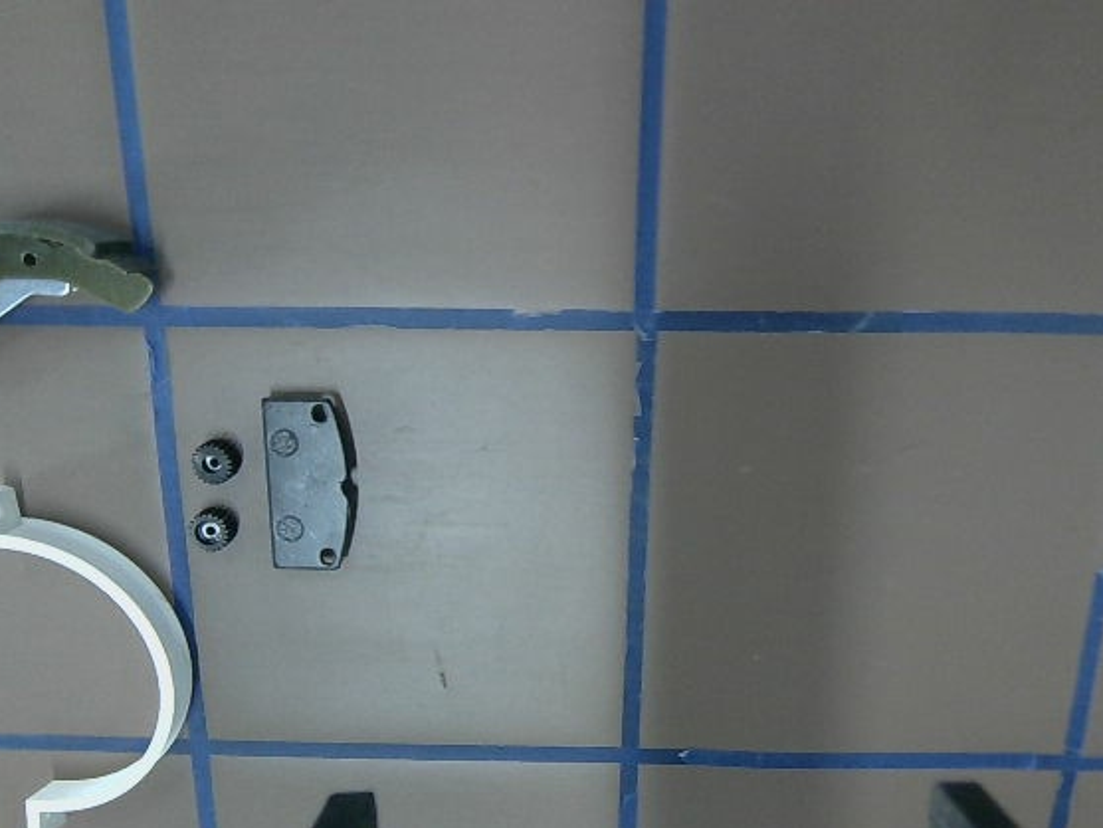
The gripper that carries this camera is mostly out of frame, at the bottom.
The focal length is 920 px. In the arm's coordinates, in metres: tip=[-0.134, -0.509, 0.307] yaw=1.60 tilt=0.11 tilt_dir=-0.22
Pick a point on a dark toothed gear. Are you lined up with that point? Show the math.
Dark toothed gear: pixel (216, 525)
Going straight down, the gripper lands at: (620, 458)
Error right in the picture ≈ -0.206 m
Error up in the picture ≈ -0.031 m
Picture right, in the arm's axes = (cos(yaw), sin(yaw)) = (cos(1.60), sin(1.60)) = (-0.029, 1.000)
Picture up, in the arm's axes = (-sin(yaw), cos(yaw)) = (-1.000, -0.029)
Move = error right × picture right + error up × picture up = -0.206 × (-0.029, 1.000) + (-0.031) × (-1.000, -0.029) = (0.037, -0.205) m
New position = tip + move = (-0.134, -0.509) + (0.037, -0.205) = (-0.097, -0.714) m
Length of the move = √(0.037² + (-0.205)²) = 0.208 m
Lined up (within 0.02 m)? 0.208 ≥ 0.02, so no
